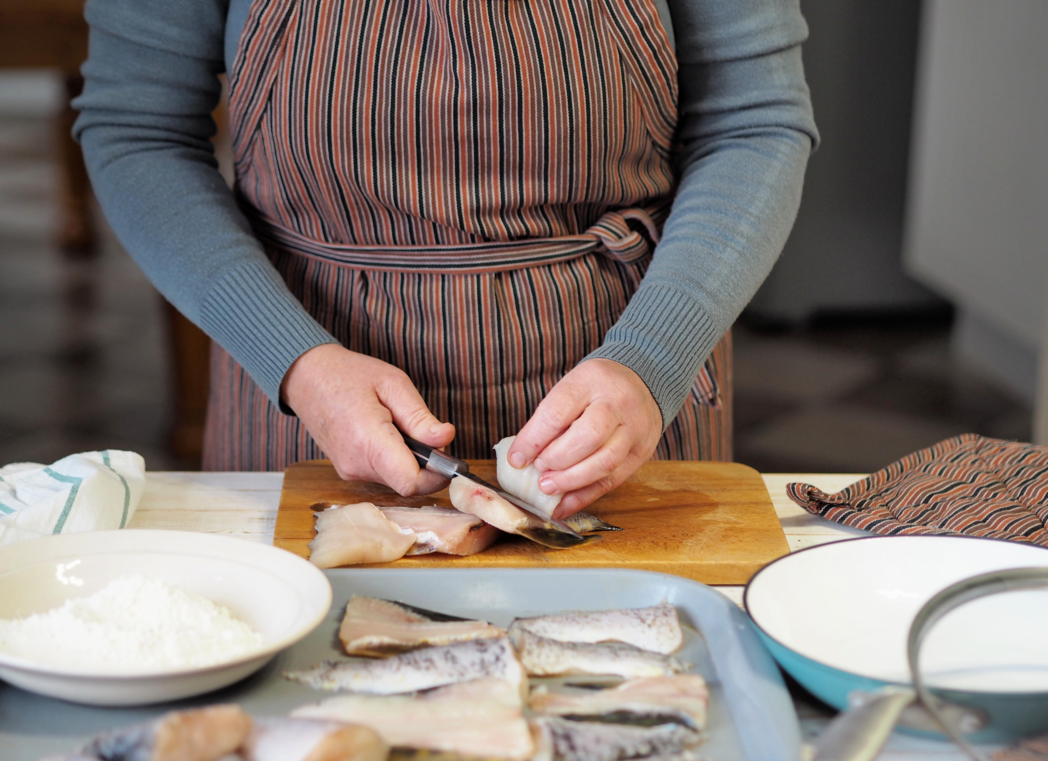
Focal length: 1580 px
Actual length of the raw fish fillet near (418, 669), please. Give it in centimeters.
13.7 centimeters
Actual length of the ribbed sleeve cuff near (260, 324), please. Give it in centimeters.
12.1 centimeters
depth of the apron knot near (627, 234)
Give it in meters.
1.325 meters
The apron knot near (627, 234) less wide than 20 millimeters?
no
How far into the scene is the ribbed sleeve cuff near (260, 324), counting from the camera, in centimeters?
123.6 centimeters
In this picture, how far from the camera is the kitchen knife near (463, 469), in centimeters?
114.9 centimeters
